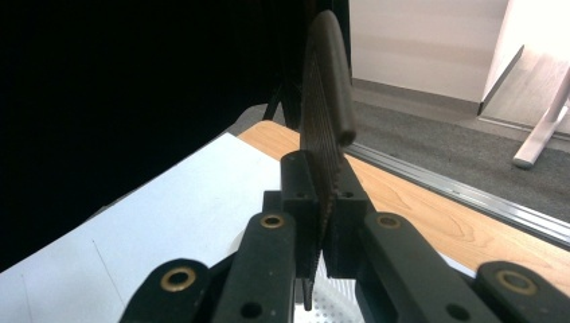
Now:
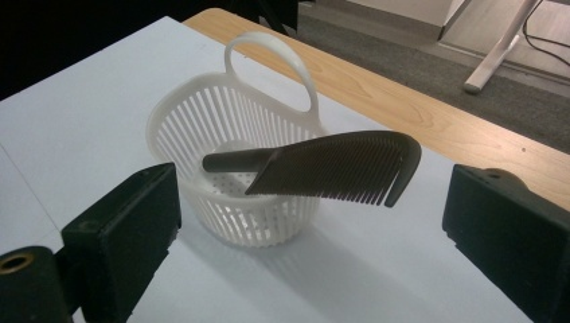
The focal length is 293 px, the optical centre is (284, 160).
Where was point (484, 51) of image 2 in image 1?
[530, 124]
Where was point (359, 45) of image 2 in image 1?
[397, 123]
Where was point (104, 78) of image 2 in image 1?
[177, 192]
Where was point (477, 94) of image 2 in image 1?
[530, 169]
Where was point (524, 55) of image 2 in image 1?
out of view
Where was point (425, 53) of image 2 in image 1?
[466, 128]
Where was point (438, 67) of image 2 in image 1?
[482, 142]
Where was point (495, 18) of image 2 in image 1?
[536, 90]
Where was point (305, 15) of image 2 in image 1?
[343, 98]
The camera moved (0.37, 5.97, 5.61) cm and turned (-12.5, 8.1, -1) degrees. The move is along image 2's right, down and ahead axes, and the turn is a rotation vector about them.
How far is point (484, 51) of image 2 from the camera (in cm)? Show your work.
Same point in image 1: (530, 124)
Lens distortion: small
Corrected for the turn = (530, 124) rotated by (12.5, -8.1, 1) degrees = (477, 67)
Disparity in y = 67 - 51 = 16 px
Pixels from centre = 67 - 160 = -93 px
Depth = (focal length × move down - pixels from centre × move ahead) / disparity = (293 × 5.97 - (-93) × 5.61) / 16 = (1749.21 - (-521.73)) / 16 = 2270.94 / 16 = 141.9 cm
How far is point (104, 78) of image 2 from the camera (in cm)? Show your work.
Same point in image 1: (177, 192)
Lens distortion: small
Corrected for the turn = (177, 192) rotated by (12.5, -8.1, 1) degrees = (127, 125)
Disparity in y = 125 - 78 = 47 px
Pixels from centre = 125 - 160 = -35 px
Depth = (focal length × move down - pixels from centre × move ahead) / disparity = (293 × 5.97 - (-35) × 5.61) / 47 = (1749.21 - (-196.35)) / 47 = 1945.56 / 47 = 41.4 cm
